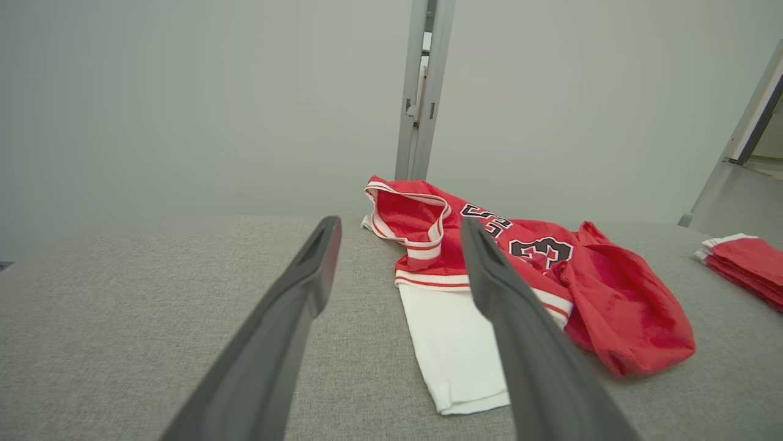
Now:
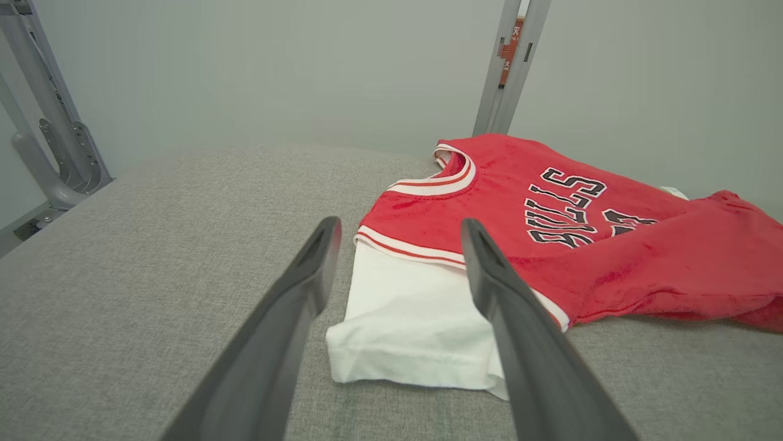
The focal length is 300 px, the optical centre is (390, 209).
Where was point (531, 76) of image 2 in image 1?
[438, 131]
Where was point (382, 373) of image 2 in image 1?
out of view
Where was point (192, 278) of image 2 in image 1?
[66, 393]
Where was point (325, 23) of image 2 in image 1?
[238, 92]
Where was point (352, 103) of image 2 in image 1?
[274, 164]
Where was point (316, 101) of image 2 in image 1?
[236, 165]
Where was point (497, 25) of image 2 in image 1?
[402, 87]
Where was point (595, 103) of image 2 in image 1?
[496, 149]
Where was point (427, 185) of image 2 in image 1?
hidden
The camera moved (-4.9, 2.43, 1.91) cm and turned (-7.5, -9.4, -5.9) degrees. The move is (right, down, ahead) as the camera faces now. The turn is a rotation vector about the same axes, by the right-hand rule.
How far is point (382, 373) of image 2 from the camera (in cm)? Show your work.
In image 1: out of view, so can't triangulate
Depth by eye ≈ 16.2 cm
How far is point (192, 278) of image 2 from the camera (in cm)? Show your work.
In image 1: (66, 393)
Lens distortion: too large to triangulate
Depth by eye ≈ 20.8 cm
